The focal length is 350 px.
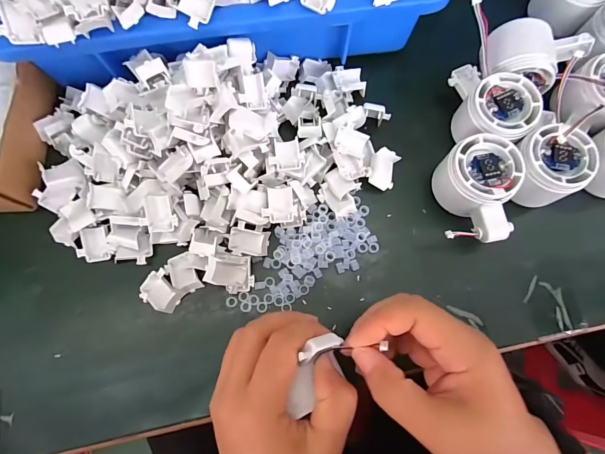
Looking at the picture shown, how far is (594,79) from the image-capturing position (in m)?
0.294

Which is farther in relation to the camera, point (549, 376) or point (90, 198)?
point (549, 376)

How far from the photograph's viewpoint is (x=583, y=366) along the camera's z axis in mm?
751

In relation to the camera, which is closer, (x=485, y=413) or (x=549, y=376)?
(x=485, y=413)

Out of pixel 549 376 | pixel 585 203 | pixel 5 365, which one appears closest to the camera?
pixel 5 365

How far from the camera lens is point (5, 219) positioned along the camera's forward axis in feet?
1.031

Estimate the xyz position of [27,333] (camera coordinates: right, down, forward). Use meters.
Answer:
(-0.226, 0.088, 0.290)

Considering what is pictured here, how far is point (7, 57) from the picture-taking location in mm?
273

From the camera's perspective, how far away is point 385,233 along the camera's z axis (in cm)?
31.1

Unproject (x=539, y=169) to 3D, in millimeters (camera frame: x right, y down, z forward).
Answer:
(186, -45, 277)

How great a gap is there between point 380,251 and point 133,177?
0.719 ft

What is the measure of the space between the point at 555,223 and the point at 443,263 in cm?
11.1

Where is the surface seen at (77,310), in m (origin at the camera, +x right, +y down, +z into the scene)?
(-0.191, 0.070, 0.298)

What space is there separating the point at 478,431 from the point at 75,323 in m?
0.306

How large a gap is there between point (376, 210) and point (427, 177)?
2.27 inches

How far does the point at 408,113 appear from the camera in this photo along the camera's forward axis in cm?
34.8

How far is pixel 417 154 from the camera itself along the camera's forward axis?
1.072ft

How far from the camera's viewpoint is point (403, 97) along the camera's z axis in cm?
35.9

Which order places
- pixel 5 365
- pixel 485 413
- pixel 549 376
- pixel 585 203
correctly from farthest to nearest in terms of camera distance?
pixel 549 376 → pixel 585 203 → pixel 5 365 → pixel 485 413

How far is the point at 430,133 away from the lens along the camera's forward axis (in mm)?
336

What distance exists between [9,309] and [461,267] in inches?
15.26

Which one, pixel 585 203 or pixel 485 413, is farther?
pixel 585 203

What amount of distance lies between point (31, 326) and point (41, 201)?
0.345ft
